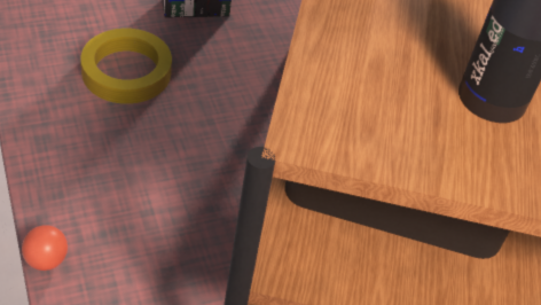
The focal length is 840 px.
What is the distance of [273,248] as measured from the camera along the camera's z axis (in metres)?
0.664

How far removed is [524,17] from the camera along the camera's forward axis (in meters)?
0.506

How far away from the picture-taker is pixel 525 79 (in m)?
0.540

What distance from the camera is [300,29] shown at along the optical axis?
24.03 inches

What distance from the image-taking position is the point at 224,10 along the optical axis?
3.586ft

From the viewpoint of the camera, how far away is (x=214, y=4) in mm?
1082
